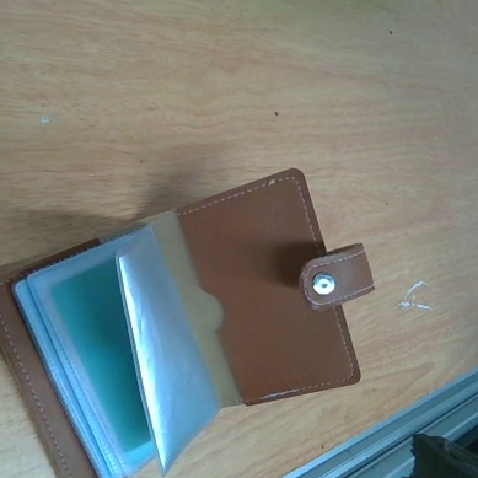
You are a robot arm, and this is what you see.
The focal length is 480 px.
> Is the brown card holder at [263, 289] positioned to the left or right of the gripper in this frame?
Right
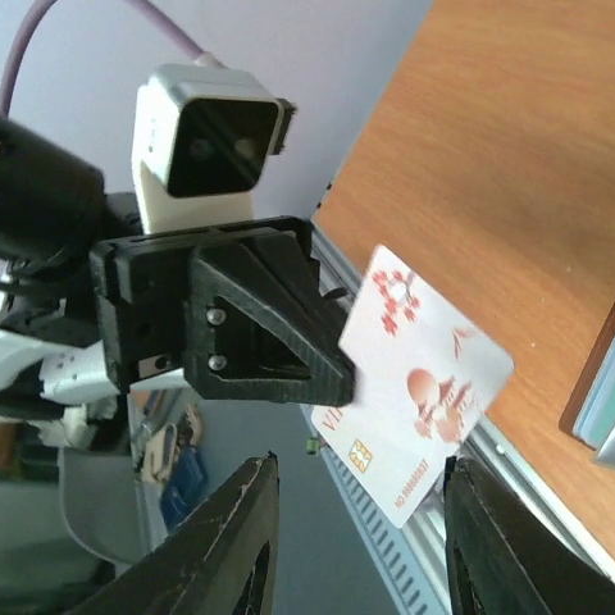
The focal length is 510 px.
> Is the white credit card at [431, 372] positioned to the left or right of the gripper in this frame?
Right
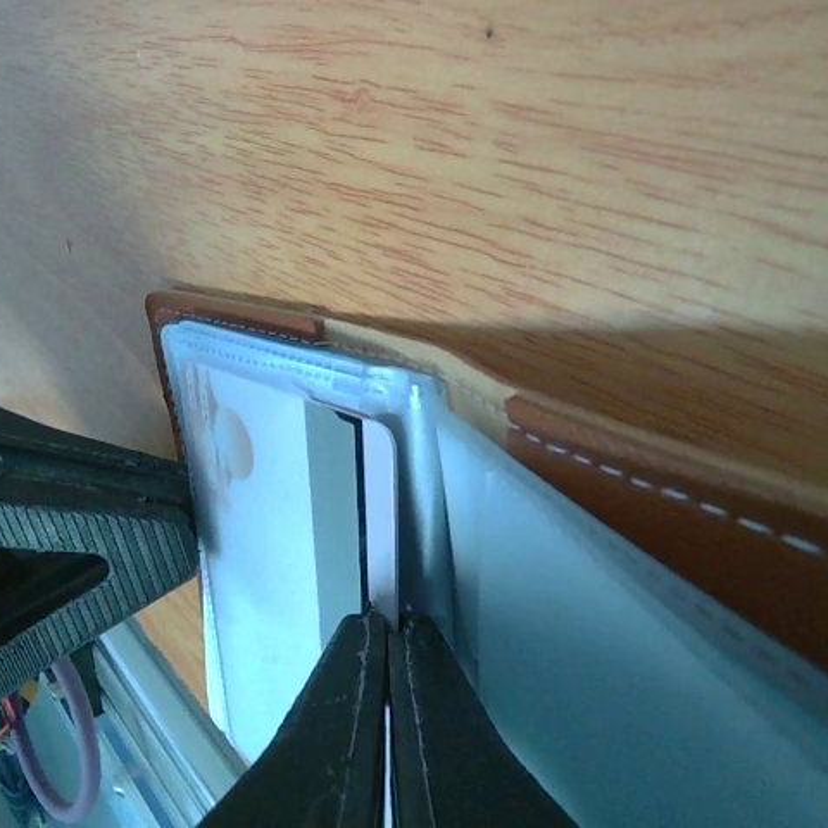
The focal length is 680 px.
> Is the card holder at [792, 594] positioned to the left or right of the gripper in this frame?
Right
